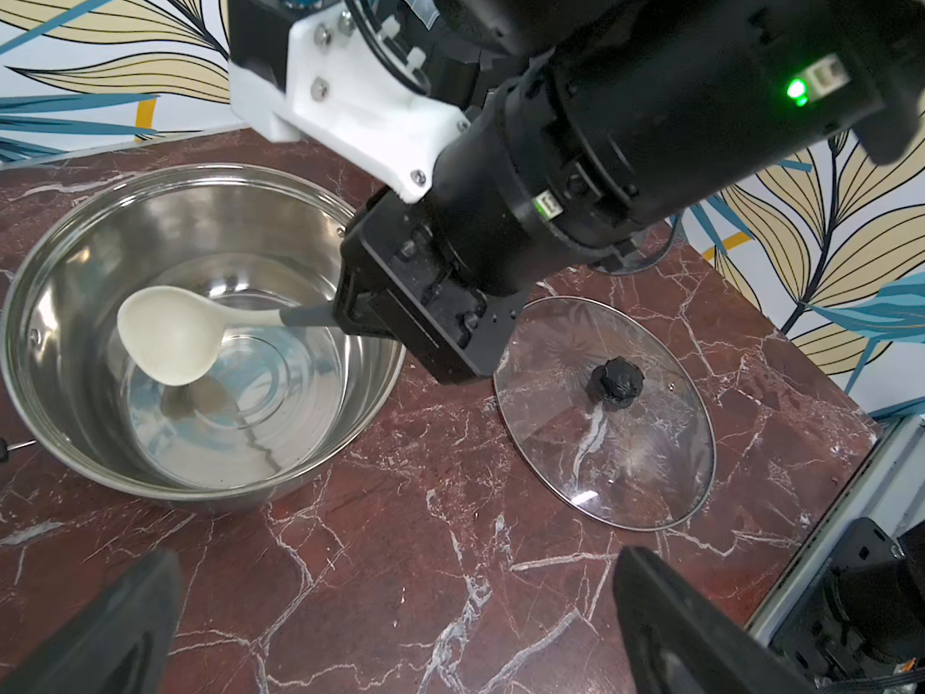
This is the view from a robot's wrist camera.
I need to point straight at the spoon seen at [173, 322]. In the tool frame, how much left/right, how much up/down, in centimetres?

left by 17.3 / down by 8.2

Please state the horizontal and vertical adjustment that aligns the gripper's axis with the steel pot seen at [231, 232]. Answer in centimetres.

left by 15.0 / down by 4.3

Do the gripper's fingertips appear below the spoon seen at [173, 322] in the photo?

yes

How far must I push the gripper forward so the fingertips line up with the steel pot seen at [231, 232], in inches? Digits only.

13.4

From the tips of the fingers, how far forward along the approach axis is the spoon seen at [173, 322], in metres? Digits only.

0.251

